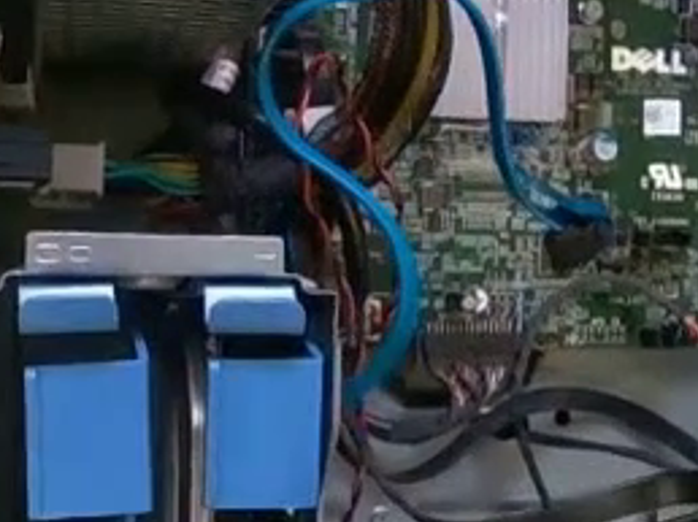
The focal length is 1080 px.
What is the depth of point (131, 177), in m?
0.242
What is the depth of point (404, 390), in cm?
32.8
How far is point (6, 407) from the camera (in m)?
0.190
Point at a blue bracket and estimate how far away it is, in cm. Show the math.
Pixel: (266, 371)
Endpoints: (264, 284), (267, 509)
Apparent span = √((267 - 264)² + (509 - 284)²) = 225 px
Actual span ≈ 3.9 cm
Distance from the camera = focal length × actual span / apparent span = 1080 × 3.9 / 225 = 18.7 cm
